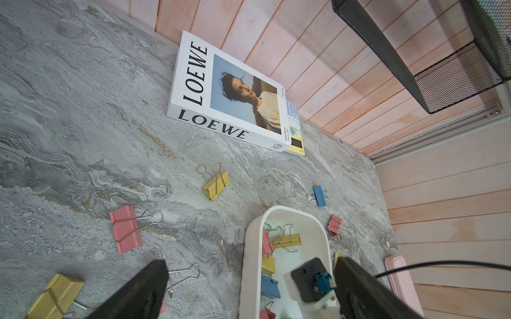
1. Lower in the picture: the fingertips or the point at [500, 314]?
the point at [500, 314]
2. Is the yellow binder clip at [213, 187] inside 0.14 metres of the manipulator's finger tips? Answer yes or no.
no
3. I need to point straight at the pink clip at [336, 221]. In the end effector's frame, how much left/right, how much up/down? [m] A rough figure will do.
0.22 metres right, 0.24 metres down
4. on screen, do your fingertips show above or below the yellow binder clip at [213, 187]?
below
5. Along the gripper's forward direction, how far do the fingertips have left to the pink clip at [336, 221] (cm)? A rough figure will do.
roughly 28 centimetres
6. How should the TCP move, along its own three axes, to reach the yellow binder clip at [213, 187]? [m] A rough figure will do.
0.06 metres left, 0.08 metres down, 0.19 metres forward
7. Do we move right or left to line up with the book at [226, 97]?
left
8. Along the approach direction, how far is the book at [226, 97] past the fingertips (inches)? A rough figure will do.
roughly 12 inches
